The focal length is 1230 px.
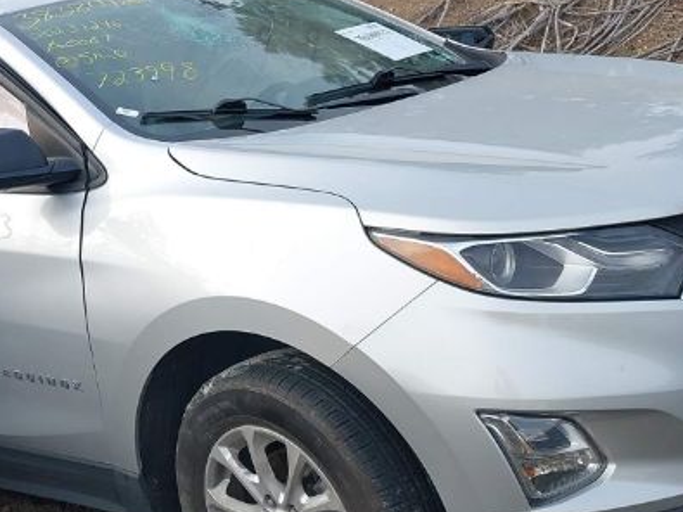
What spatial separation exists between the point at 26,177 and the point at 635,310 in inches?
63.8

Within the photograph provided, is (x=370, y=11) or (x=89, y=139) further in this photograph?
(x=370, y=11)

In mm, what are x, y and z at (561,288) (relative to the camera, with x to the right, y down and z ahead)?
(461, 69, 2649)

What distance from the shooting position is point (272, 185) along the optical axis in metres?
3.00

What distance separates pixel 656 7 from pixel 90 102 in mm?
5756

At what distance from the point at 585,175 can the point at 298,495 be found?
39.8 inches

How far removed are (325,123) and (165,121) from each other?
448 mm

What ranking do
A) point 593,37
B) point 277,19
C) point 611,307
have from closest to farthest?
1. point 611,307
2. point 277,19
3. point 593,37

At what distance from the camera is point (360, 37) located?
425 cm

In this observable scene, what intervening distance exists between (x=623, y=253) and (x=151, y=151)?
127 cm

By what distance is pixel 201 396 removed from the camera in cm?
309

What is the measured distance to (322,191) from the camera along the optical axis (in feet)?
9.57

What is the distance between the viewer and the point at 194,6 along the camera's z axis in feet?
13.5

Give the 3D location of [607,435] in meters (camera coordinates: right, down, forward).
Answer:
(0.56, 0.38, 2.63)

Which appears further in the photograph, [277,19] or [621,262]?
[277,19]

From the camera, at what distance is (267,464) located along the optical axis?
119 inches

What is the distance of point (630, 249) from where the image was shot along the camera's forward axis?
2.68 meters

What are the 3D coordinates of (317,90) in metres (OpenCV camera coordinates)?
(-0.08, -0.50, 3.74)

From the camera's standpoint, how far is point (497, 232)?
8.83 feet

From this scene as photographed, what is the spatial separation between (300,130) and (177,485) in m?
1.02

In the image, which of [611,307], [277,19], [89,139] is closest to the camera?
[611,307]

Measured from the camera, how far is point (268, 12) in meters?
4.22

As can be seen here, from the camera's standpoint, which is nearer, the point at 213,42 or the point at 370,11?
the point at 213,42
